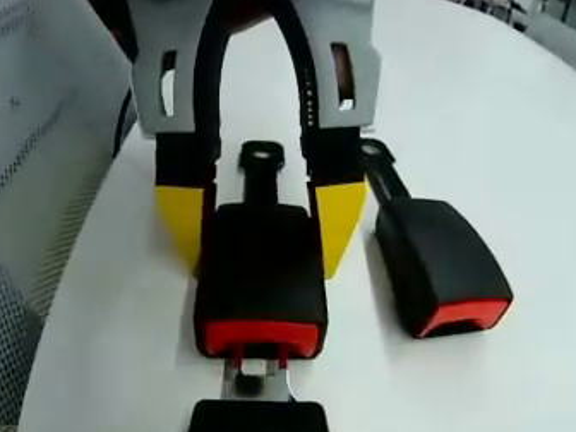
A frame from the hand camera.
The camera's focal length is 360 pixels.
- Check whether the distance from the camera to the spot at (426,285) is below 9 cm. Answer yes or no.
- No
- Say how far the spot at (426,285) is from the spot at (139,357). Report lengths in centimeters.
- The distance is about 13.2 cm.
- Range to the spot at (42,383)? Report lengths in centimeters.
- I'd say 12.7 cm.
